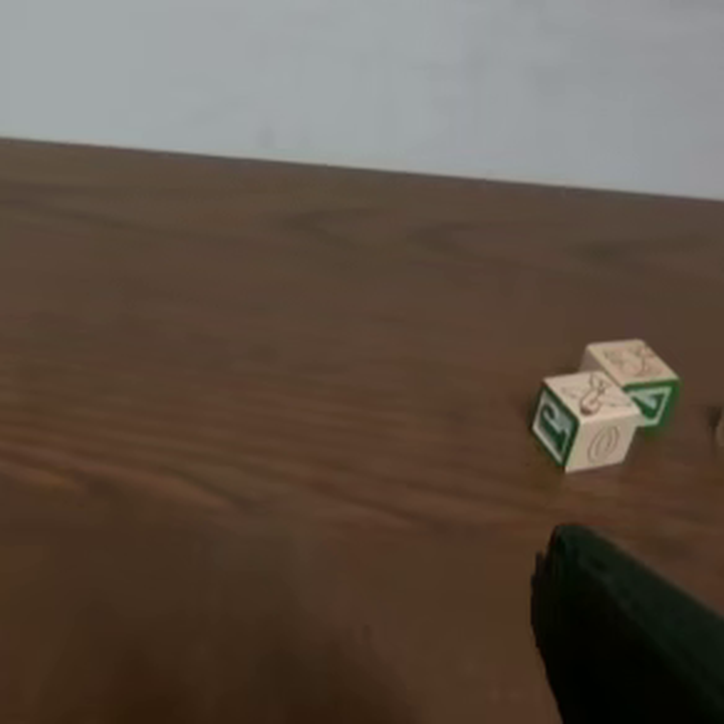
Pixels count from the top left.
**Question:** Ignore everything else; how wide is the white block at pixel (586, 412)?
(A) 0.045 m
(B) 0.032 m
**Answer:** A

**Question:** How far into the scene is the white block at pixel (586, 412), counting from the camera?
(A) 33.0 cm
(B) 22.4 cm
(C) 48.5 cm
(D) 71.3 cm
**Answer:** A

